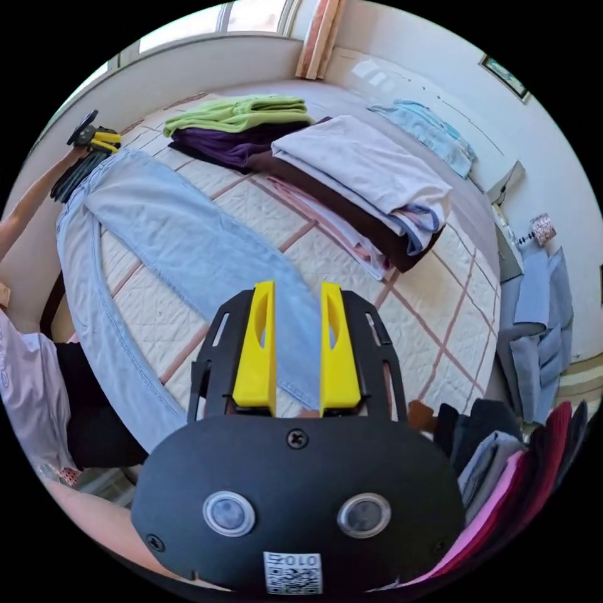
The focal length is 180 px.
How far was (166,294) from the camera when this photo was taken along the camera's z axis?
0.23 meters

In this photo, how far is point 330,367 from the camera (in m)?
0.07

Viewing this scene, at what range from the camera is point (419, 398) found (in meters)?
0.27

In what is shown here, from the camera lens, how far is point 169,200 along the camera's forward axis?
0.894 ft

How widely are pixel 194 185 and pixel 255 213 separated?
7.01 inches

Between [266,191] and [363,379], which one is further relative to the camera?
[266,191]

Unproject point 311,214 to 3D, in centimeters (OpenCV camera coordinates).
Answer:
(1.8, -17.8, 31.0)

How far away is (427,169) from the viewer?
20.6 centimetres

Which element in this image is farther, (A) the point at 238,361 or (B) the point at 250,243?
(B) the point at 250,243

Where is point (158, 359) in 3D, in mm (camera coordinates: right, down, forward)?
(-216, 77, 208)

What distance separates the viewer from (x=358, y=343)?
3.11 inches

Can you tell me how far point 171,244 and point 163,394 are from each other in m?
0.25

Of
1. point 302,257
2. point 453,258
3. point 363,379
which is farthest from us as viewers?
point 453,258

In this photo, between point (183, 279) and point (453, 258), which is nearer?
point (183, 279)

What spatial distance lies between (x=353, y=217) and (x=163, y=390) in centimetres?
37.9

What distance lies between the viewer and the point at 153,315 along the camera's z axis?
221 millimetres

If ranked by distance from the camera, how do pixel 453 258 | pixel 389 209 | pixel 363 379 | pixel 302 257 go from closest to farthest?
pixel 363 379 < pixel 389 209 < pixel 302 257 < pixel 453 258

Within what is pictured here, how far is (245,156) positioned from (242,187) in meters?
0.07

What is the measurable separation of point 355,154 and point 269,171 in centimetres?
14.7

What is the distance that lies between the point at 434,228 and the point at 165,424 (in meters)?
0.46

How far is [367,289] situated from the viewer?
0.978ft

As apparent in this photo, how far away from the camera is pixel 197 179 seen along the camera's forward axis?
296 mm

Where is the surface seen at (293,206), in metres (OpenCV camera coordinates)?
(-0.016, -0.199, 0.315)
